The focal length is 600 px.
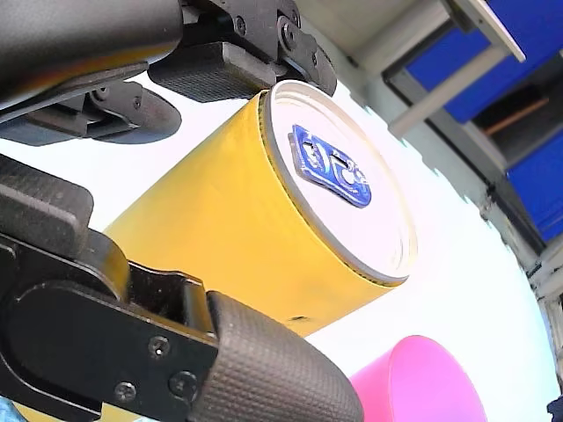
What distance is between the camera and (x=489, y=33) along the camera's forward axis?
154.6 cm

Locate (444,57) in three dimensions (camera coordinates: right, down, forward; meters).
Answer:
(0.910, -0.814, 2.396)

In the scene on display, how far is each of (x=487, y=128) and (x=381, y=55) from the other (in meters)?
1.046

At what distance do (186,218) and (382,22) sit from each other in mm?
2440

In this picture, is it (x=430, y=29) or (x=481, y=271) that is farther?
(x=430, y=29)

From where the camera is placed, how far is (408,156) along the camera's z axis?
60.1cm

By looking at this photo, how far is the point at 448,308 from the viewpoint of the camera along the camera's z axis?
0.486 meters

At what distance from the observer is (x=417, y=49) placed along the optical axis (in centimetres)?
238.3

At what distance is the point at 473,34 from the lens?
7.493ft

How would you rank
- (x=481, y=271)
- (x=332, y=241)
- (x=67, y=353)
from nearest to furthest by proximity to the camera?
(x=67, y=353)
(x=332, y=241)
(x=481, y=271)

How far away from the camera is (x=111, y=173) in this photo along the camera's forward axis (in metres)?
0.283

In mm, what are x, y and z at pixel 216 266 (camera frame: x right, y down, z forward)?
(-5, 6, 127)

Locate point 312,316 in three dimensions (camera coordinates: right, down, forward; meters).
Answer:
(0.016, 0.017, 0.132)

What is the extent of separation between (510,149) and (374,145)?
3.214m

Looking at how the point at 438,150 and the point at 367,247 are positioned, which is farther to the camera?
the point at 438,150

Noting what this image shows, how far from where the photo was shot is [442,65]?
2430 mm

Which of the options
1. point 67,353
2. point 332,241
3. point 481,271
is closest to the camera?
point 67,353

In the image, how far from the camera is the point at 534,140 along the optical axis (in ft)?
9.404

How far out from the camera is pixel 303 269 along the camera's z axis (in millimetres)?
119

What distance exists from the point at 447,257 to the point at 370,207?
1.465ft

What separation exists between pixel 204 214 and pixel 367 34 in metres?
2.457

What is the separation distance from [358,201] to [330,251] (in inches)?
0.74
